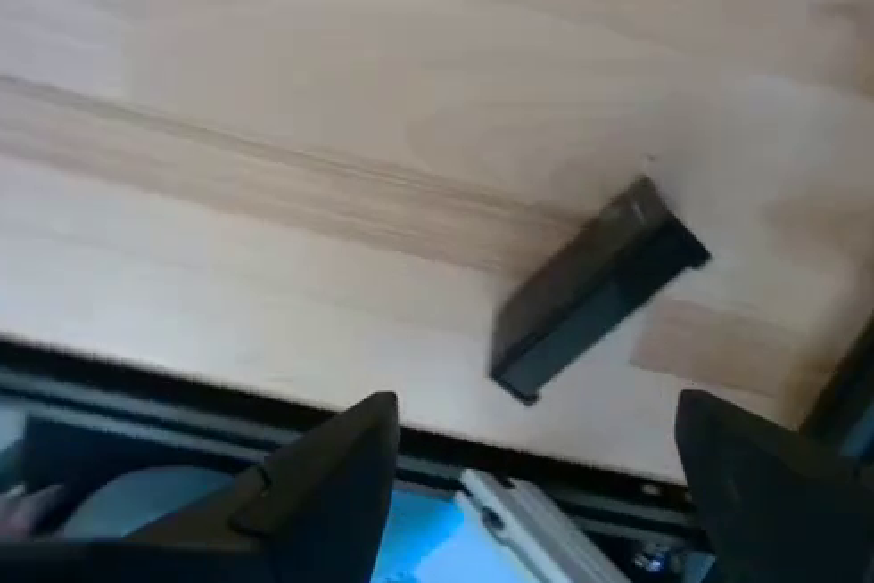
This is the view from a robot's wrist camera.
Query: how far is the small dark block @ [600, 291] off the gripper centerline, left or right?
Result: right: 1.6 centimeters
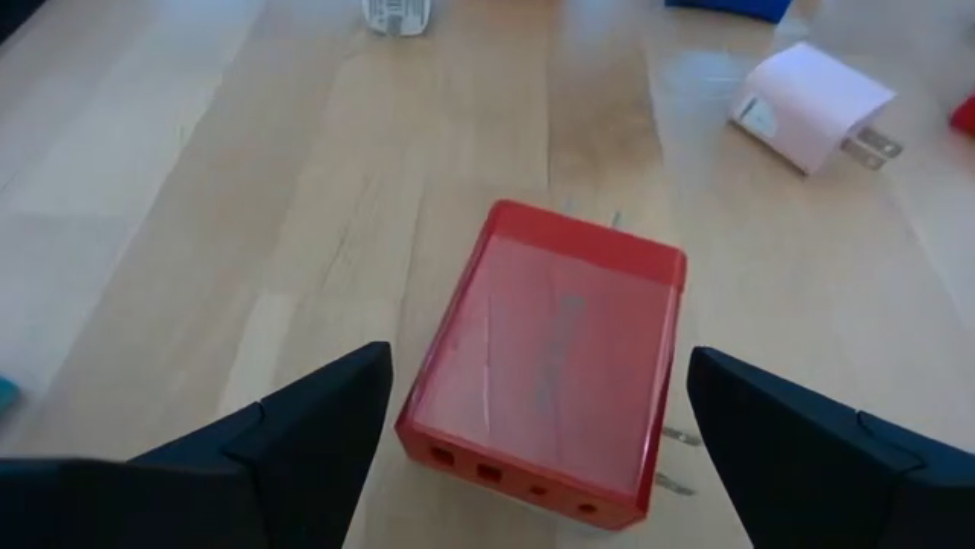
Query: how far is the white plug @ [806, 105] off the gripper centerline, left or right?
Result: right: 11.0 centimeters
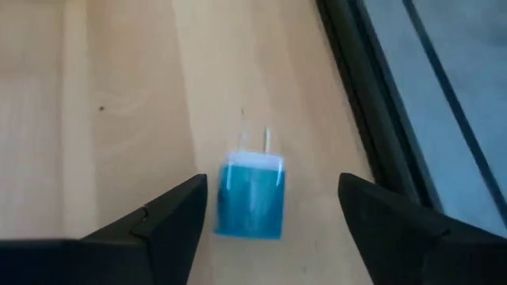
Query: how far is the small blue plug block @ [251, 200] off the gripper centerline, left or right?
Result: left: 1.1 centimeters
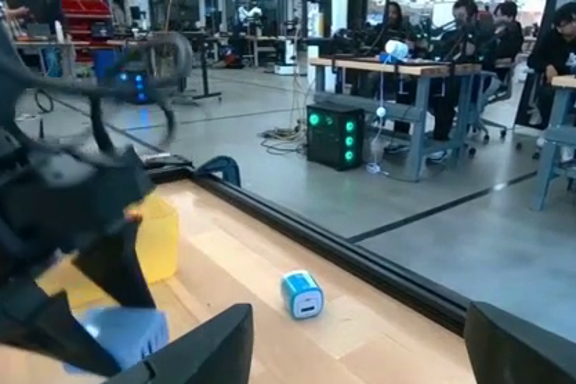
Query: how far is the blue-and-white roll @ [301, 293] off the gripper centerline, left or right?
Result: left: 2.9 centimeters
